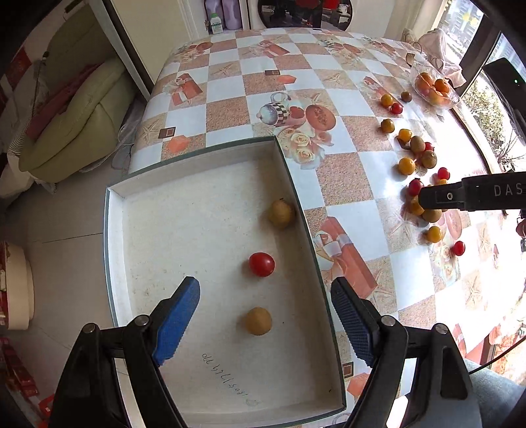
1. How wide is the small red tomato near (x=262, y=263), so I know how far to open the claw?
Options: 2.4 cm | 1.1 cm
2.4 cm
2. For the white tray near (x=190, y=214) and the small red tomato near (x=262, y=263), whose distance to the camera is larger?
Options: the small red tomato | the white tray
the white tray
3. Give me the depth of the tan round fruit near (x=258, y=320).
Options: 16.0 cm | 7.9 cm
16.0 cm
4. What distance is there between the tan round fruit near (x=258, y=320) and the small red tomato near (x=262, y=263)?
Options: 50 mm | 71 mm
50 mm
